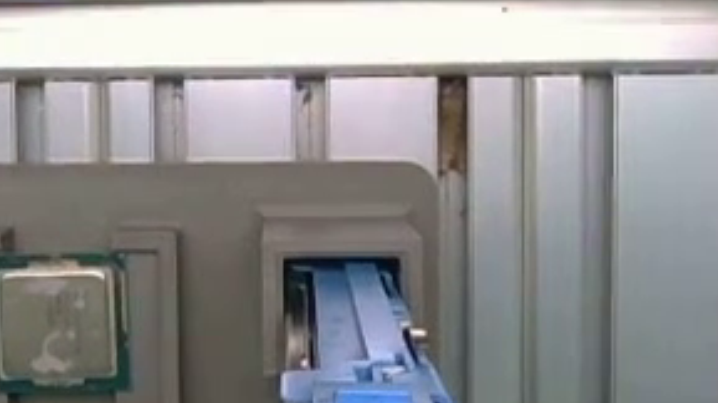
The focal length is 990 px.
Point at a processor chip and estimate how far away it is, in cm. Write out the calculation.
Location: (55, 307)
Edge pixels: (57, 258), (61, 390)
Size in pixels = sqrt((61 - 57)^2 + (390 - 258)^2) = 132 px
Real size ≈ 3.6 cm
Distance = focal length * real size / size in pixels = 990 * 3.6 / 132 = 27.0 cm
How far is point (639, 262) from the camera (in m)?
0.28
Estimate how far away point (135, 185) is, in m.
0.27
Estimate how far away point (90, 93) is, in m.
0.28
